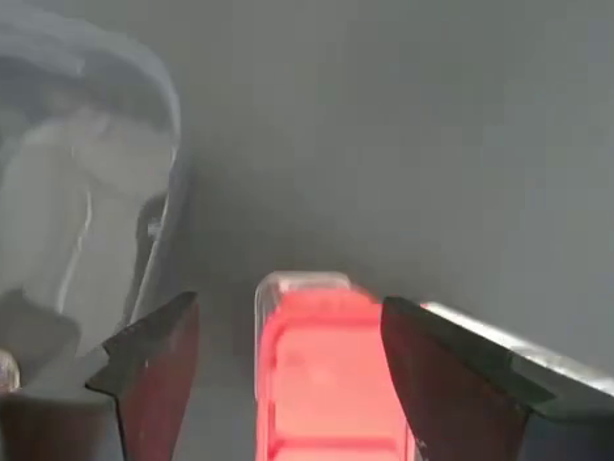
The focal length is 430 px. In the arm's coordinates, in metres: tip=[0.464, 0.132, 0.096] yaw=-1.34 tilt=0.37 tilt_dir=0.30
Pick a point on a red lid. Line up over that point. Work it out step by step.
Red lid: pixel (333, 423)
Where the gripper would land: (289, 299)
Error right in the picture ≈ 0.012 m
Error up in the picture ≈ -0.036 m
Picture right, in the arm's axes = (cos(yaw), sin(yaw)) = (cos(-1.34), sin(-1.34)) = (0.229, -0.973)
Picture up, in the arm's axes = (-sin(yaw), cos(yaw)) = (0.973, 0.229)
Move = error right · picture right + error up · picture up = 0.012 · (0.229, -0.973) + (-0.036) · (0.973, 0.229) = (-0.032, -0.020) m
Goal = tip + move = (0.464, 0.132) + (-0.032, -0.020) = (0.432, 0.112) m
Distance to move = √((-0.032)² + (-0.020)²) = 0.038 m
Already lined up (within 0.02 m)? 0.038 ≥ 0.02, so no
